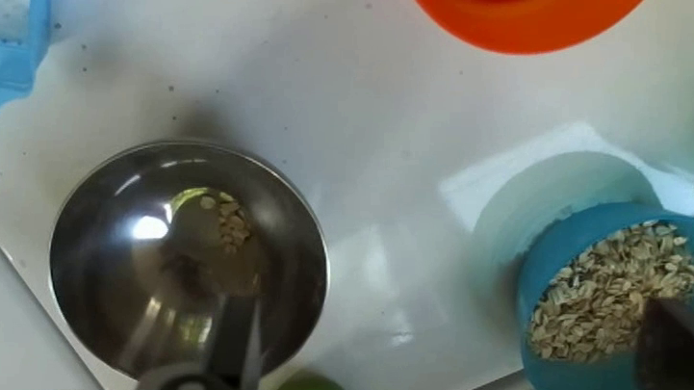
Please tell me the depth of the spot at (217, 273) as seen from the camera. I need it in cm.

Around 36 cm.

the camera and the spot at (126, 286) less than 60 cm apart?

Yes.

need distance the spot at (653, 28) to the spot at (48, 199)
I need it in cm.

Around 30 cm.

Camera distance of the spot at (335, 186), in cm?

Around 36 cm.

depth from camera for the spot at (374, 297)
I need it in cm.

Around 38 cm.

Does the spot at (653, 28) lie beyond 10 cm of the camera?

Yes.

